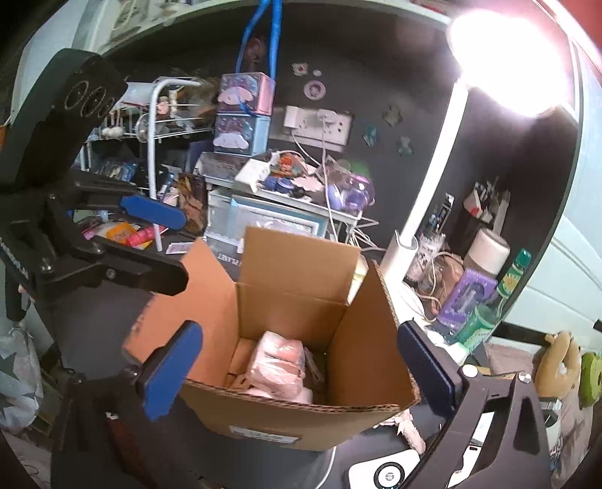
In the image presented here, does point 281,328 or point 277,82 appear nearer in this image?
point 281,328

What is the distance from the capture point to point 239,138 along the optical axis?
0.395m

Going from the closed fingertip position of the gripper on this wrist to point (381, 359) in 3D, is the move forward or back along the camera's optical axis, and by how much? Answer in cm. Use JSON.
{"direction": "forward", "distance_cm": 3.2}

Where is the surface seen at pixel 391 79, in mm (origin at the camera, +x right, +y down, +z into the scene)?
(204, -392, 379)

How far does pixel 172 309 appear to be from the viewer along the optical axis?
0.528 ft

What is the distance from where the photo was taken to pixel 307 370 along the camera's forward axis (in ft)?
0.919

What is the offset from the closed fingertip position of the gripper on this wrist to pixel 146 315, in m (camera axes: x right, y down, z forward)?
(-0.109, 0.007, 0.002)

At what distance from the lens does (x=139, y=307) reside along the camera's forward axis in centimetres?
31.7

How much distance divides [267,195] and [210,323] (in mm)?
276

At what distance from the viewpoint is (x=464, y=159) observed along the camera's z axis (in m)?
0.410

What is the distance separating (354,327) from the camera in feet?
0.758

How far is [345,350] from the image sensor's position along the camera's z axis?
0.238 meters

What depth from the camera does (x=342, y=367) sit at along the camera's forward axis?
9.27 inches

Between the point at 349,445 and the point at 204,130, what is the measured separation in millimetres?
687

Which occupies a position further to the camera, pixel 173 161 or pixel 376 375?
pixel 173 161

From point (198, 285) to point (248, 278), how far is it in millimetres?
70

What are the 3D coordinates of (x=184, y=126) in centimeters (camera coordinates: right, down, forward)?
(-26.7, -29.5, 42.4)

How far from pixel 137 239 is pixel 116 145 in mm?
386

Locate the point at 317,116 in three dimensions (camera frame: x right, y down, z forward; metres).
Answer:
(0.039, -0.313, 0.455)

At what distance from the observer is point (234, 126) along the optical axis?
393 millimetres

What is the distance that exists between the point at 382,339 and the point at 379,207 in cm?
43.0

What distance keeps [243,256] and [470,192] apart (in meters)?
0.536

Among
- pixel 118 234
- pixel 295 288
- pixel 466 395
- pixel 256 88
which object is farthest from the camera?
pixel 118 234

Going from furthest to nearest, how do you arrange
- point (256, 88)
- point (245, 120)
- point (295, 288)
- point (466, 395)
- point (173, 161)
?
point (173, 161) → point (245, 120) → point (256, 88) → point (295, 288) → point (466, 395)

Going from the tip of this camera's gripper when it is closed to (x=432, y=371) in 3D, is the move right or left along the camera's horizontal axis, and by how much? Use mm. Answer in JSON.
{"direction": "right", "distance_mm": 51}

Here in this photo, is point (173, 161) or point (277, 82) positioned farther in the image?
point (173, 161)

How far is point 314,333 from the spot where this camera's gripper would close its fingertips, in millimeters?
179
